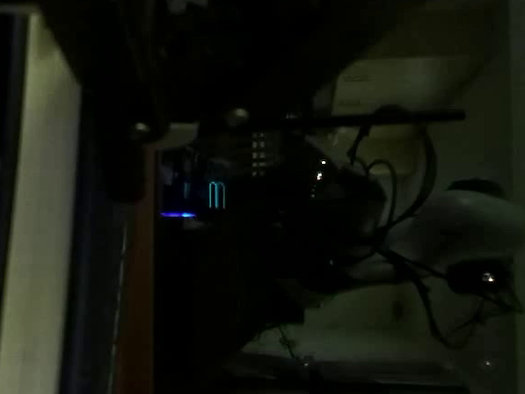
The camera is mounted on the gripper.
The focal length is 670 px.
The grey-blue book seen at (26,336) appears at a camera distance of 12.3 centimeters.
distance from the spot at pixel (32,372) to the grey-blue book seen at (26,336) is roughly 0.7 centimeters
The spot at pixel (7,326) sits 12.3 centimeters from the camera.
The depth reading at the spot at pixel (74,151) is 13.3 centimeters.
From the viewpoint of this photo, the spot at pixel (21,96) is 13.2 centimeters away.
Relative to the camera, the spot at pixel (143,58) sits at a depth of 9.8 centimeters.
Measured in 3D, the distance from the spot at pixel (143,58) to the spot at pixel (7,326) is 6.0 centimeters.
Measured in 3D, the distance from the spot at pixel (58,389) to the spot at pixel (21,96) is 5.9 centimeters.
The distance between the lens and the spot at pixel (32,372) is 12.2 centimeters.
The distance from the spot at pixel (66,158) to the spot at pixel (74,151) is 0.2 centimeters.
